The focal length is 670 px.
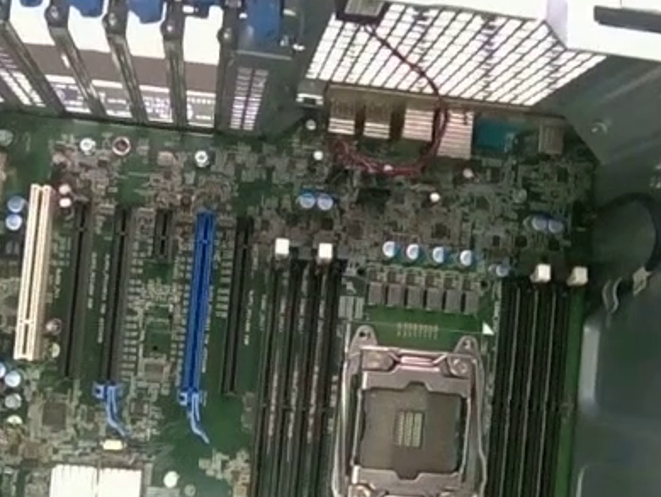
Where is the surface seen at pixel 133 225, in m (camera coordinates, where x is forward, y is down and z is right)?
(0.334, -0.012, -0.100)

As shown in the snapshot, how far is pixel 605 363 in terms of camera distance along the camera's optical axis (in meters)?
0.36

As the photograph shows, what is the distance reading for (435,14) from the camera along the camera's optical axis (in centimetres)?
23.5

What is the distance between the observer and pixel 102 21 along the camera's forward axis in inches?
9.27

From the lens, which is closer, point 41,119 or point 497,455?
point 41,119

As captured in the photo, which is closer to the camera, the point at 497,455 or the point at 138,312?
the point at 138,312

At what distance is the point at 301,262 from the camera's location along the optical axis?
333 millimetres

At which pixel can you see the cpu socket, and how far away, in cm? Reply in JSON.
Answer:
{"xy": [408, 433], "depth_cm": 34.8}

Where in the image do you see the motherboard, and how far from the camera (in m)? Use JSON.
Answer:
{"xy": [221, 407], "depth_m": 0.333}

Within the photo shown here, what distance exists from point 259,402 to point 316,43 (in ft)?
0.57

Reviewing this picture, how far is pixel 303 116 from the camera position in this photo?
35.3cm

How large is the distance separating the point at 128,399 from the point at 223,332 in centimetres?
5.9

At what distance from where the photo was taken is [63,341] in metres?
0.32

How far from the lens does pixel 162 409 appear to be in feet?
1.07

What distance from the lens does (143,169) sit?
34.1cm

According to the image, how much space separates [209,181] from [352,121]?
78 mm

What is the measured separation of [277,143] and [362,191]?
2.00 inches

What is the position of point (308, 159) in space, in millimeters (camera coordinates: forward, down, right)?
(356, -46, -12)
